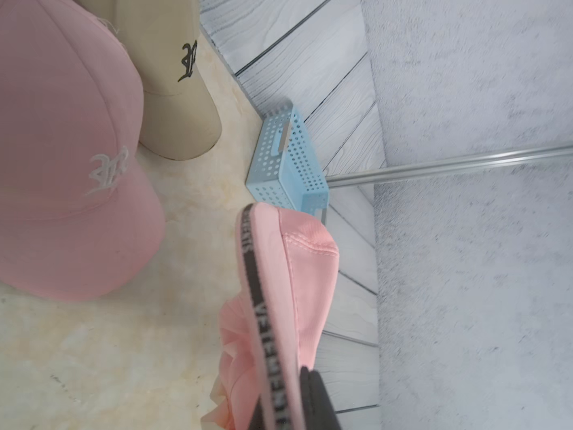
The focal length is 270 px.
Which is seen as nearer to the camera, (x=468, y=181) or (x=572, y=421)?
(x=572, y=421)

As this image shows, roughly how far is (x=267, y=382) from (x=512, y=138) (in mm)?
835

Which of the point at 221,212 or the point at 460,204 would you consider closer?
the point at 221,212

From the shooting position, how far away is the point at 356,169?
817mm

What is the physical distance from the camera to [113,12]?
237mm

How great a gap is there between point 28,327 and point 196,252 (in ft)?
0.661

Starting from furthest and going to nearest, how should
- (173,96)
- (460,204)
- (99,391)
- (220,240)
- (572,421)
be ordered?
(460,204), (572,421), (220,240), (173,96), (99,391)

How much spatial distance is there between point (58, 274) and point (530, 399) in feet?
2.728

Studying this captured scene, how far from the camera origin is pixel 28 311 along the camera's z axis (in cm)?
21.8

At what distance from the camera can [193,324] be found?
386mm

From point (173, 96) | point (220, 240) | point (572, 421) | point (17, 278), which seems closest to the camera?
point (17, 278)

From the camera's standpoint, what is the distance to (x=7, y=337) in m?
0.205

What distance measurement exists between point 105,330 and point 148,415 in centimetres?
11.6

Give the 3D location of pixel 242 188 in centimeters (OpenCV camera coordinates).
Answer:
(-8.5, -4.7, 52.8)

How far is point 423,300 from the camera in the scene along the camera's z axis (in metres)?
0.696

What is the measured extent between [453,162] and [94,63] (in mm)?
798

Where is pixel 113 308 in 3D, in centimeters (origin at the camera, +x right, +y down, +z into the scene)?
(-18.3, 9.3, 28.2)

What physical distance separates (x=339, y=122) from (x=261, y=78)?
0.698 feet

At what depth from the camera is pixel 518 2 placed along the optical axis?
416mm

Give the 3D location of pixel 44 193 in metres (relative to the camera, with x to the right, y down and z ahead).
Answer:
(-0.157, -0.013, 0.175)

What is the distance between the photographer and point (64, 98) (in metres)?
0.163

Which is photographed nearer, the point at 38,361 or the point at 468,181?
the point at 38,361

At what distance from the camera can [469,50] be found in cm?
48.6
